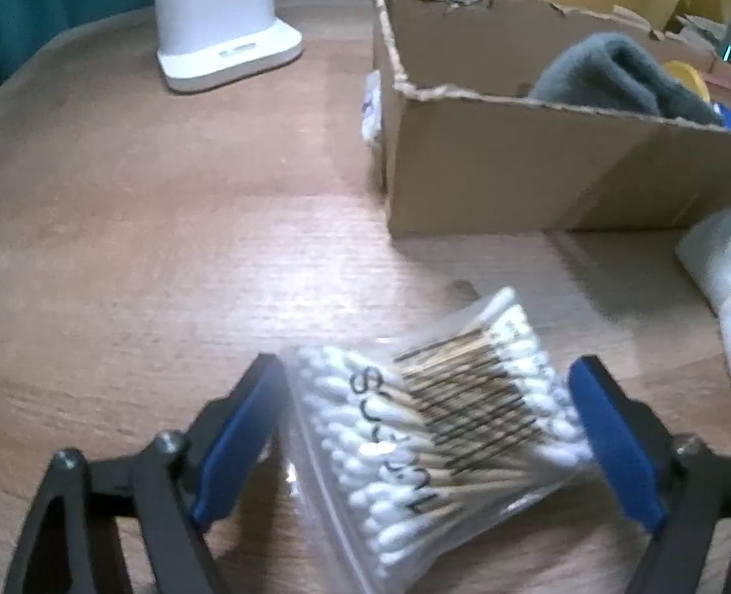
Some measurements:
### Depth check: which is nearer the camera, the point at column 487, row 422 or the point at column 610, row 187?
point at column 487, row 422

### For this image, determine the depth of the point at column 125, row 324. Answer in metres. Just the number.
0.140

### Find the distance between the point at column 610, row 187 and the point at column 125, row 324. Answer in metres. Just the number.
0.200

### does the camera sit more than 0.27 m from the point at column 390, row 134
Nope.

